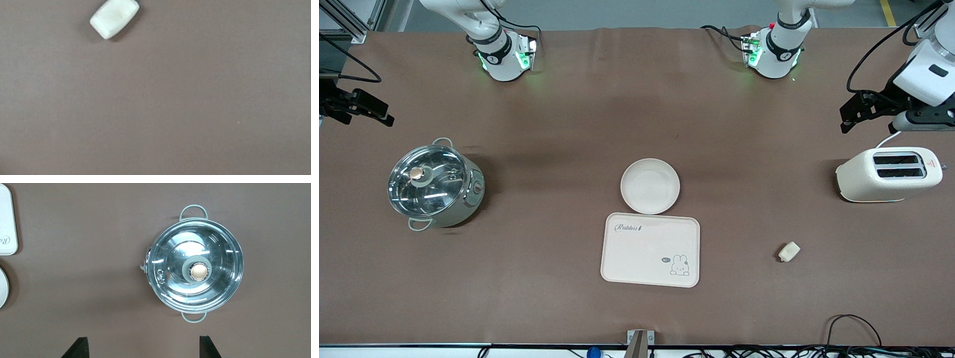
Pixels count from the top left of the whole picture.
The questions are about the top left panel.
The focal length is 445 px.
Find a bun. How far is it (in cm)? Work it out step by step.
Position in the image: (114, 15)
Opposite edges: (105, 2), (127, 25)
Apparent size = sqrt((127 - 105)**2 + (25 - 2)**2) = 32 px
Physical size ~ 4.2 cm
Depth = focal length * physical size / apparent size = 445 * 4.2 / 32 = 58.4 cm
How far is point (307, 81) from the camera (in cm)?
60.4
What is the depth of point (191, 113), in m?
0.613
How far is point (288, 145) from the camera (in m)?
0.612
